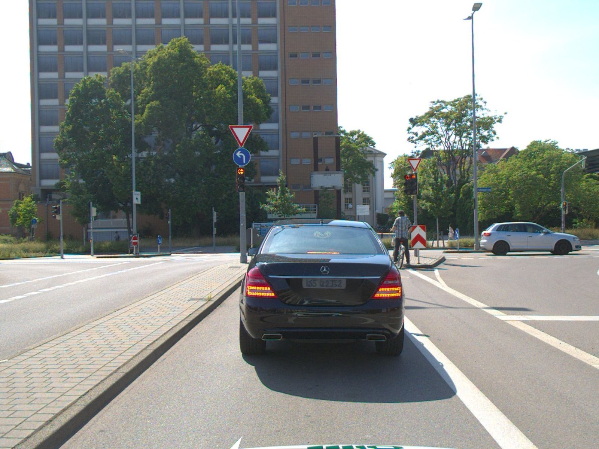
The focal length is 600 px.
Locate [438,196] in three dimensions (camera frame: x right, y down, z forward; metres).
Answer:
(10.54, -1.98, 45.36)

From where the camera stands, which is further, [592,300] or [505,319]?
[592,300]

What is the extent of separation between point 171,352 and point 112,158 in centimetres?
5330

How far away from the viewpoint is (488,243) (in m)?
26.4

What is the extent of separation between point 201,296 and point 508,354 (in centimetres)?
613

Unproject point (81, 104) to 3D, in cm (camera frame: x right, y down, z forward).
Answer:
(-2047, -1078, 5762)

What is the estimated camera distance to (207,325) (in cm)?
888

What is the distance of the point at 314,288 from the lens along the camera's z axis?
5.99 m

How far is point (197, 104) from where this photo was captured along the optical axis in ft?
197

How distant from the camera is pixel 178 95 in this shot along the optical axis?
59.0 m

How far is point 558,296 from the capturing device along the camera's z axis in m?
12.4

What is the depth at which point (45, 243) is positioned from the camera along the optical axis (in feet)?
218

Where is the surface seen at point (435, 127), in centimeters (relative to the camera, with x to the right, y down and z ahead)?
(1738, -1190, 7678)

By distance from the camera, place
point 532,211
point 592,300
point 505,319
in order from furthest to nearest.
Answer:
point 532,211 > point 592,300 > point 505,319

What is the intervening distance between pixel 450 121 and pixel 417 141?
7.57 m

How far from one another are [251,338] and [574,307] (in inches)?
269

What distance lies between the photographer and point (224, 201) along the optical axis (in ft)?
207

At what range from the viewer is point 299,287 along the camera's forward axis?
6.00 metres

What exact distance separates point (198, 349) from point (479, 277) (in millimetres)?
11332

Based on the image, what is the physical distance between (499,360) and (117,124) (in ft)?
181

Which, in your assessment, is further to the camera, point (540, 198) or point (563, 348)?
point (540, 198)

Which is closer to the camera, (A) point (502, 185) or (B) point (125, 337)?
(B) point (125, 337)

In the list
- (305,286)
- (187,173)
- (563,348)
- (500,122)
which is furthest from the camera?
(500,122)
